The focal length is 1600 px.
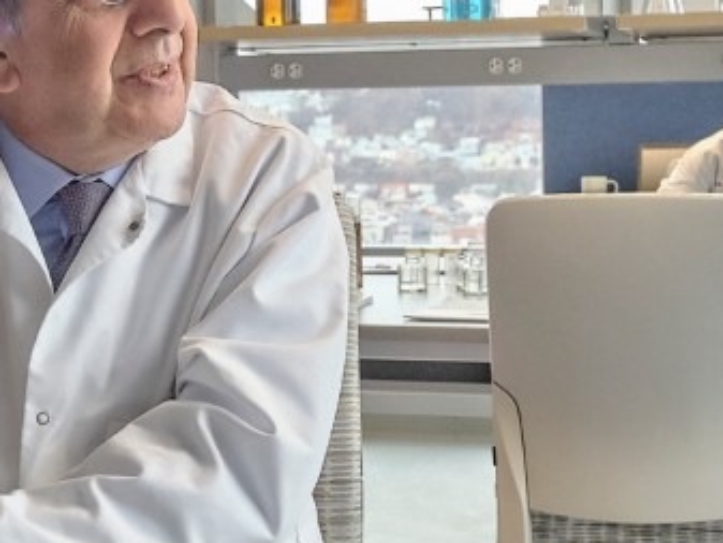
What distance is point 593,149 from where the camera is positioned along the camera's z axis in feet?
20.7

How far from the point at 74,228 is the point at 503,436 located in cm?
107

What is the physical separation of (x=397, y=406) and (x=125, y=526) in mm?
4111

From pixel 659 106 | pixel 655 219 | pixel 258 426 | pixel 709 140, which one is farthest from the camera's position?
pixel 659 106

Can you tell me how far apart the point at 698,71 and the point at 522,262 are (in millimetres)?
1068

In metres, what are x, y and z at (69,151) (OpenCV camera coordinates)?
(-0.29, -0.12, 1.62)

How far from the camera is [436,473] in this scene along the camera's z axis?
5.01 meters

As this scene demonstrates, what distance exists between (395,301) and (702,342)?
88.0 inches

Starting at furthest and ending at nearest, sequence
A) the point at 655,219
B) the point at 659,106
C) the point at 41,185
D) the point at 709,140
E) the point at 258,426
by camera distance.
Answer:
the point at 659,106 → the point at 709,140 → the point at 655,219 → the point at 41,185 → the point at 258,426

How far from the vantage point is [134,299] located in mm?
1561

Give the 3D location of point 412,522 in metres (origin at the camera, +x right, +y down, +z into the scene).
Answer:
(0.14, 0.69, 4.37)

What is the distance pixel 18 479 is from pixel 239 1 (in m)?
2.18

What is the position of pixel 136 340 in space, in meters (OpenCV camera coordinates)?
(-0.22, 0.07, 1.56)

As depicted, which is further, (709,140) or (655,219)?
(709,140)

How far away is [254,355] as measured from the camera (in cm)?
142

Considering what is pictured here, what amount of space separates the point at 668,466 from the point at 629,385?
14 centimetres

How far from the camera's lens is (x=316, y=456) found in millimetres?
1413

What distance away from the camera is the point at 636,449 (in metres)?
2.45

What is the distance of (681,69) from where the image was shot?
333cm

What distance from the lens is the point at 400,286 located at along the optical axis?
16.0 ft

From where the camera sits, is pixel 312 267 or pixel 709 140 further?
pixel 709 140

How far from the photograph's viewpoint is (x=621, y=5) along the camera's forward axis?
11.1 ft

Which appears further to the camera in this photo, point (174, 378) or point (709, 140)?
point (709, 140)
